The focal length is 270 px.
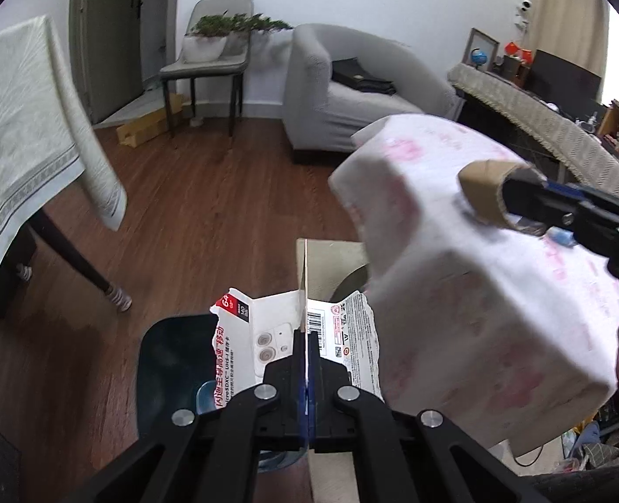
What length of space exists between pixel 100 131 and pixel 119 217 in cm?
174.1

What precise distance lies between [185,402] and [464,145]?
67.5cm

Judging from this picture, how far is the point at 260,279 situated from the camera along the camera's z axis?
29.54 inches

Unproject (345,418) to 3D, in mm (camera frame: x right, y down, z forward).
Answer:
(11, 48, 67)

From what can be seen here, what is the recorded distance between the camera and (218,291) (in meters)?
0.702

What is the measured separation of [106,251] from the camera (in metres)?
0.723

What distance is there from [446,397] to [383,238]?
0.552 ft

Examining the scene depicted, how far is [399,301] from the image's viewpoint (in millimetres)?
211

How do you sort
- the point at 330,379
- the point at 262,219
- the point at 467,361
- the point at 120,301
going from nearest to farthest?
the point at 330,379, the point at 467,361, the point at 120,301, the point at 262,219

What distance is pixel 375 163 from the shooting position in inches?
9.74

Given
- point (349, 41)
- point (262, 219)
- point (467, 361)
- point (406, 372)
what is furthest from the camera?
point (349, 41)

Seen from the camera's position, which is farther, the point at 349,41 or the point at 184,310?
the point at 349,41

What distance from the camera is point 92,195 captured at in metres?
0.357

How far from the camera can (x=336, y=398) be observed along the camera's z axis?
72 mm

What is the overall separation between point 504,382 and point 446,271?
0.102 metres

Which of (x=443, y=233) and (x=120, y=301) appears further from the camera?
(x=120, y=301)

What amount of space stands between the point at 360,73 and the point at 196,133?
93.8 cm

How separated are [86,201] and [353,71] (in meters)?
1.395

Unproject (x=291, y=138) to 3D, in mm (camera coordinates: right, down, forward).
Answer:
(-78, -505, 1123)

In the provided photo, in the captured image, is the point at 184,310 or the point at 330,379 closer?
the point at 330,379

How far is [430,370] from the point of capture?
20.6cm

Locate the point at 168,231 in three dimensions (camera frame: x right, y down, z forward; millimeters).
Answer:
(-474, -74, 820)

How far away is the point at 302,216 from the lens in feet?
3.130
